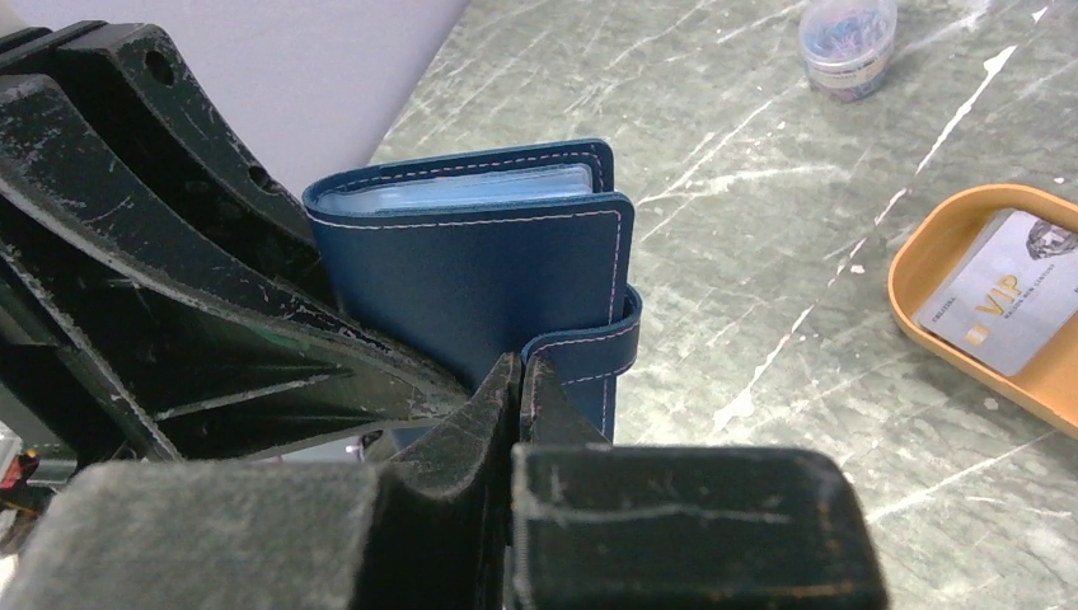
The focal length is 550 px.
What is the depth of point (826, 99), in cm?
41.7
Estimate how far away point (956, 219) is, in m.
0.34
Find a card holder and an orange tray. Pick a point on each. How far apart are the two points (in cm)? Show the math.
Card holder: pixel (477, 253), depth ≈ 12.8 cm
Orange tray: pixel (1043, 388), depth ≈ 31.4 cm
Gap across the image ≈ 30.7 cm
Depth gap = 31.4 - 12.8 = 18.6 cm
Straight-line distance = √(gap across the image² + depth gap²) = √(30.7² + 18.6²) = 35.9 cm
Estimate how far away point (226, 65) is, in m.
0.53
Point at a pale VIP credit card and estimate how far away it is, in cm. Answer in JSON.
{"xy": [1001, 305], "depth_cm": 31.8}
